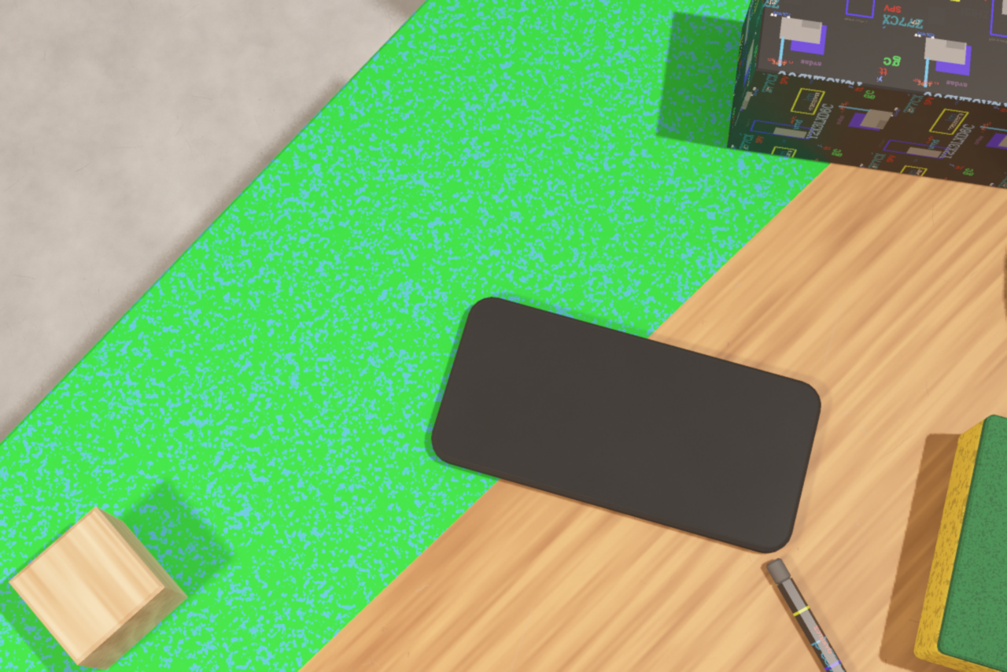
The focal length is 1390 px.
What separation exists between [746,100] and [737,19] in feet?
0.268

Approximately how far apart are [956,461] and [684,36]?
0.224 m

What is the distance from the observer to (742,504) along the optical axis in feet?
1.864

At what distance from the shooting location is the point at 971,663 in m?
0.529

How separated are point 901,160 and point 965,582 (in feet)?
0.608

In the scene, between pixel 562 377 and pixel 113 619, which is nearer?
pixel 113 619

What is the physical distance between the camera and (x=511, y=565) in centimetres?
57.0

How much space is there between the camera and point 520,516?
57.5 centimetres

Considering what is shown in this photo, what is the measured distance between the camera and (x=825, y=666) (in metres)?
0.554

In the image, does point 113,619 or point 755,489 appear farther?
point 755,489

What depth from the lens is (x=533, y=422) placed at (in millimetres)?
578

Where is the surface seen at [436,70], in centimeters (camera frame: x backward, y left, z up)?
(-63.2, 3.1, 12.0)

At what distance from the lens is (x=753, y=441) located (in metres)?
0.575

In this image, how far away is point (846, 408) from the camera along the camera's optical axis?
58.8cm

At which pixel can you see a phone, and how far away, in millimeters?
(628,424), 578 millimeters

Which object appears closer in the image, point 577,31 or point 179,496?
point 179,496

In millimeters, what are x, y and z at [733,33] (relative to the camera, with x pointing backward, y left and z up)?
(-637, -105, 138)
